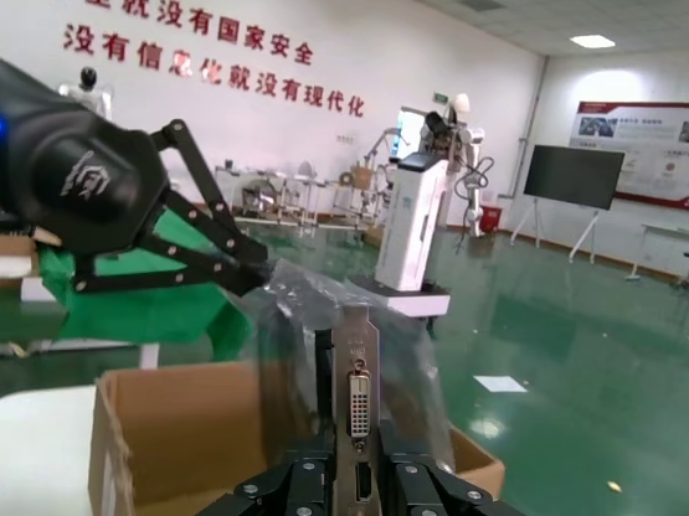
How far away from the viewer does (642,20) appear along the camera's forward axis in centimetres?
556.3

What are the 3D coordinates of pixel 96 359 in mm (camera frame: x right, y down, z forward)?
(-1199, 488, 2299)

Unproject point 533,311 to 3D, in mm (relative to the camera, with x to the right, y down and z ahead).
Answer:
(1624, 466, 4245)

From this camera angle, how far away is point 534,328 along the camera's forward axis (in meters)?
3.849

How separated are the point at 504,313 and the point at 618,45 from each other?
450.7 cm

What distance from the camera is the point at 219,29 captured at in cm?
546.7

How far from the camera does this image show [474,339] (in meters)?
3.376

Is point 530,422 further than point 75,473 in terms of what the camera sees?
Yes

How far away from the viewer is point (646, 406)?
2.802m

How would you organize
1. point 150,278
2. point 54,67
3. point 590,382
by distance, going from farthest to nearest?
point 54,67 → point 590,382 → point 150,278

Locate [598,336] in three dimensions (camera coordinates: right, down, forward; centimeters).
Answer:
(201.0, 62.4, 389.6)

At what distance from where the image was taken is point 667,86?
240.35 inches

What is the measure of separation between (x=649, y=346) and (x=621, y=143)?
11.992 feet

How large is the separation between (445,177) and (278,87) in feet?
11.393

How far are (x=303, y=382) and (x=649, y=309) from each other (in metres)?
5.726

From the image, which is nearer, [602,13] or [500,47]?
[602,13]

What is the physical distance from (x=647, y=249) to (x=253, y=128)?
5137 mm

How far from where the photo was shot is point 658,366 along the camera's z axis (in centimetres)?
343.5

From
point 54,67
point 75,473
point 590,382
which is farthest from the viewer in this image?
point 54,67

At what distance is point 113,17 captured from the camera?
500.9 centimetres

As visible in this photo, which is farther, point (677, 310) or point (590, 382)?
point (677, 310)

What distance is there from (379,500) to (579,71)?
803.2cm

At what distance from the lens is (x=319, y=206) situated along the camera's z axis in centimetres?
625.2
